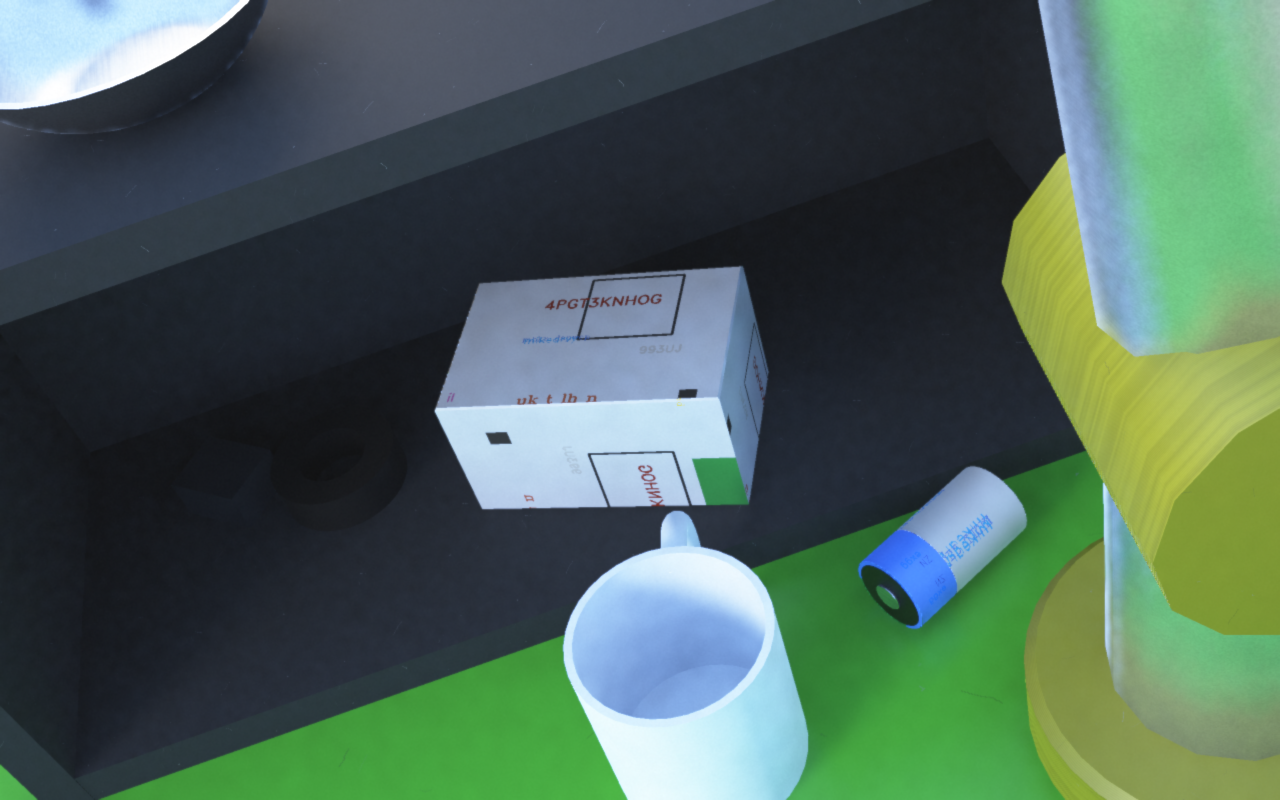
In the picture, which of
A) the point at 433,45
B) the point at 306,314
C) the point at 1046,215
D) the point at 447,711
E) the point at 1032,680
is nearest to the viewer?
the point at 1046,215

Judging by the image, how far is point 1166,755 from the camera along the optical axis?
469 mm

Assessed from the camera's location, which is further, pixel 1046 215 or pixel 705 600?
pixel 705 600

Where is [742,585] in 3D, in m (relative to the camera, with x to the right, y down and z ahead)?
(0.036, 0.066, 0.515)

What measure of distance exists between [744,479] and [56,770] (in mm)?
300

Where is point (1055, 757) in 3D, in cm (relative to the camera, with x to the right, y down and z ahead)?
(13.9, 12.0, 48.7)

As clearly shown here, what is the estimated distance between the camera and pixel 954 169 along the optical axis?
72.2 cm

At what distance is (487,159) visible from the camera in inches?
26.37

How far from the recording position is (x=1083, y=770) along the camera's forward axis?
474 mm

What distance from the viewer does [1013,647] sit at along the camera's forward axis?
54.9cm

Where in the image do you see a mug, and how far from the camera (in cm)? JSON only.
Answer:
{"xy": [682, 663], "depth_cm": 56.8}

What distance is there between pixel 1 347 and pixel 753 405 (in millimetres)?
344

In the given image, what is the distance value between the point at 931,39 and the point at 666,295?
195 millimetres

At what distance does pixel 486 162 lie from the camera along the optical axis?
0.671 meters

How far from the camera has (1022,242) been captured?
0.409m

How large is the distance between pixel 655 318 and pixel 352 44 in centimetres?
18.1

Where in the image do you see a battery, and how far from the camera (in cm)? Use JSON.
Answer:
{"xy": [942, 546], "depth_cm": 55.1}

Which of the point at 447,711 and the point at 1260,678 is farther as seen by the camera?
the point at 447,711

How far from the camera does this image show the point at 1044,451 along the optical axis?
599mm
